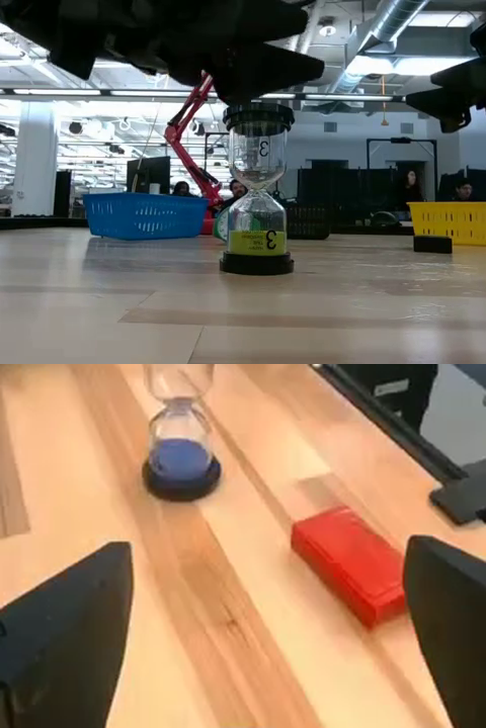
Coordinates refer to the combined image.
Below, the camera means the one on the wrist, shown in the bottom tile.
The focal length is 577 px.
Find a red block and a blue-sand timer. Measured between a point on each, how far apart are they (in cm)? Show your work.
Red block: at (350, 563), depth ≈ 26.9 cm
Blue-sand timer: at (181, 403), depth ≈ 30.5 cm
Gap in the image plane ≈ 11.3 cm
Depth gap = 30.5 - 26.9 = 3.6 cm
Distance = √(gap in the image plane² + depth gap²) = √(11.3² + 3.6²) = 11.9 cm
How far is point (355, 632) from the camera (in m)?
0.258
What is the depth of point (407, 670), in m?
0.243
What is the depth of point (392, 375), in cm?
63.0
